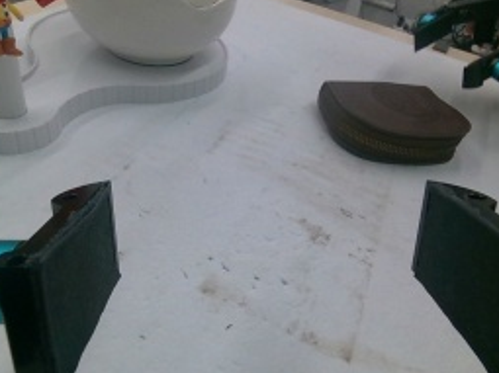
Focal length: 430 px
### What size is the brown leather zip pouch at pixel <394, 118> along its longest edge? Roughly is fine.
~112 mm.

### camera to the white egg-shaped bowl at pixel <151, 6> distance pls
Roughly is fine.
~284 mm.

